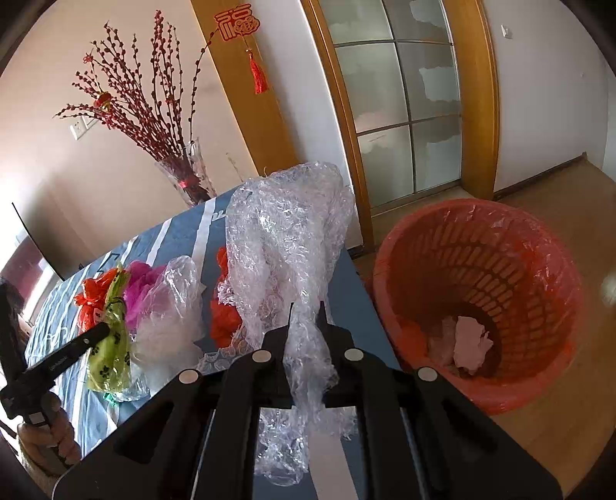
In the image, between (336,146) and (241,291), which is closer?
(241,291)

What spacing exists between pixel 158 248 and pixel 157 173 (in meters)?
0.548

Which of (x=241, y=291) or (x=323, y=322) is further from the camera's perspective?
(x=241, y=291)

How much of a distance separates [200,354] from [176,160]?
0.477 meters

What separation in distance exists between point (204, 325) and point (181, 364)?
0.061 meters

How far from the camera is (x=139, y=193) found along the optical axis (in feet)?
2.639

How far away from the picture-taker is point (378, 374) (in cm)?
6.8

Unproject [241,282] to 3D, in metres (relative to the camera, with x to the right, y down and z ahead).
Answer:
(-0.043, 0.021, 0.148)

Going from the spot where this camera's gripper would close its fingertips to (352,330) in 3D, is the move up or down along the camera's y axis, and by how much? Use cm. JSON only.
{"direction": "down", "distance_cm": 3.6}

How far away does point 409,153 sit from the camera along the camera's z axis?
1.286m

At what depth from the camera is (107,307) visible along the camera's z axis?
199mm

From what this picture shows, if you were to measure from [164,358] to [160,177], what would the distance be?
850 millimetres

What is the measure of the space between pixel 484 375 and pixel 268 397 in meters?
0.431

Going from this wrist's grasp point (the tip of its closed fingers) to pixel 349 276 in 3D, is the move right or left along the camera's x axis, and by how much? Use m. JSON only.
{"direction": "right", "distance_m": 0.044}

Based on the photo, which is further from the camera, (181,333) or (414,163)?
(414,163)

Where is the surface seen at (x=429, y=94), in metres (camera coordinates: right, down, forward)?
(0.727, -0.929, 1.046)

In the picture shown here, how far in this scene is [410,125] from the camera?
116.9 cm

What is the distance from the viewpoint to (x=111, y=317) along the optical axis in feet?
0.637

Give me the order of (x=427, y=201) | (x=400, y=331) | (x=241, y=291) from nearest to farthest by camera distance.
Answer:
(x=241, y=291) < (x=400, y=331) < (x=427, y=201)

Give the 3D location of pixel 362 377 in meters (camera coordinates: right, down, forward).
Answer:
(0.018, 0.041, 0.067)

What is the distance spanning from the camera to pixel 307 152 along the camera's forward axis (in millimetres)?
888

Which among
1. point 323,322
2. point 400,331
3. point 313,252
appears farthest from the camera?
point 400,331

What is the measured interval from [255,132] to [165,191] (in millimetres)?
443

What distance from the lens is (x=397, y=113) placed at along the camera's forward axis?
1111 mm

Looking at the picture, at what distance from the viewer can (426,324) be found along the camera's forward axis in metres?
0.405

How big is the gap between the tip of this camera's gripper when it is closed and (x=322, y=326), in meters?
0.034

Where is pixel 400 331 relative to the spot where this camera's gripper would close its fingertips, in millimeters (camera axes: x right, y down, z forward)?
(84, 37, 66)
